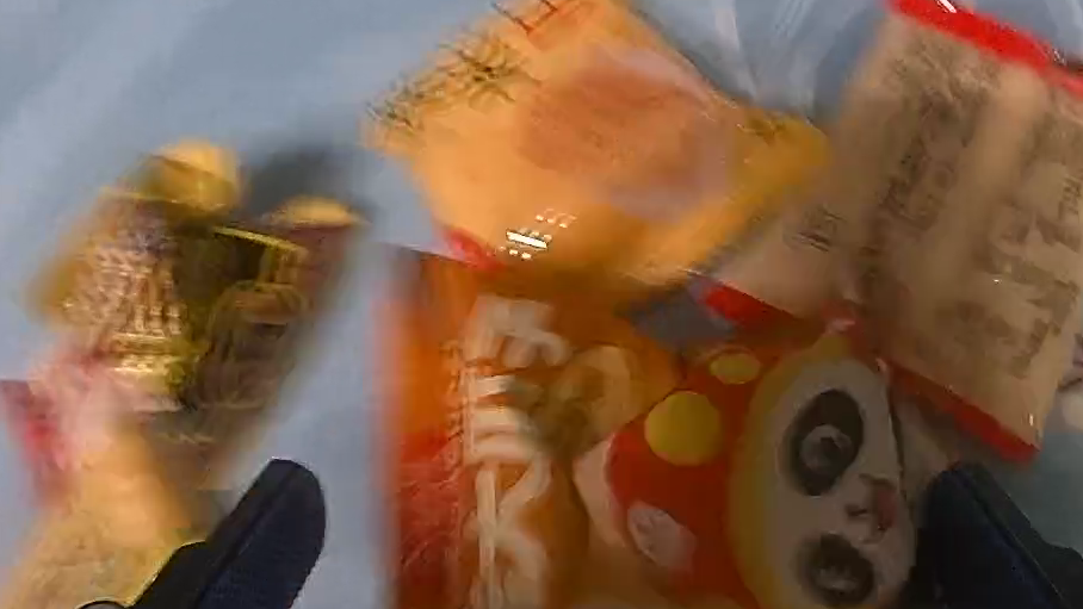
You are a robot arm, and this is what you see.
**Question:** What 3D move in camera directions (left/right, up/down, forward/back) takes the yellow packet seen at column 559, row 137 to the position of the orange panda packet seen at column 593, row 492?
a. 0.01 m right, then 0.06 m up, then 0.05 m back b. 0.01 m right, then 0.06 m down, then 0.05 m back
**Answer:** b.

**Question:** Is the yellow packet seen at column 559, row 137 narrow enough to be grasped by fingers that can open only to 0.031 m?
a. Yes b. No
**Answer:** b.

